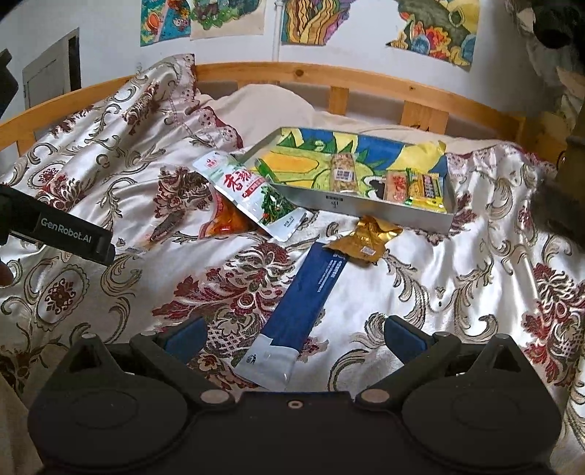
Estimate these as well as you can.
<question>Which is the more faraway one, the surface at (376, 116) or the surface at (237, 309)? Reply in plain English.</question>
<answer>I'd go with the surface at (376, 116).</answer>
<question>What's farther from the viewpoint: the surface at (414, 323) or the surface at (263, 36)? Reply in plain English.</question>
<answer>the surface at (263, 36)</answer>
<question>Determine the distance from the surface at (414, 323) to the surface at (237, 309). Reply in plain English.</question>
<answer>Around 17 cm.</answer>
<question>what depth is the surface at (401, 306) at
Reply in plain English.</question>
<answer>26 cm, roughly.</answer>
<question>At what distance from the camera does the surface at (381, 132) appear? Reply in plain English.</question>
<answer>About 56 cm from the camera.</answer>
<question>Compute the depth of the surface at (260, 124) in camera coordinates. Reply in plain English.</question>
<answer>Close to 59 cm.</answer>
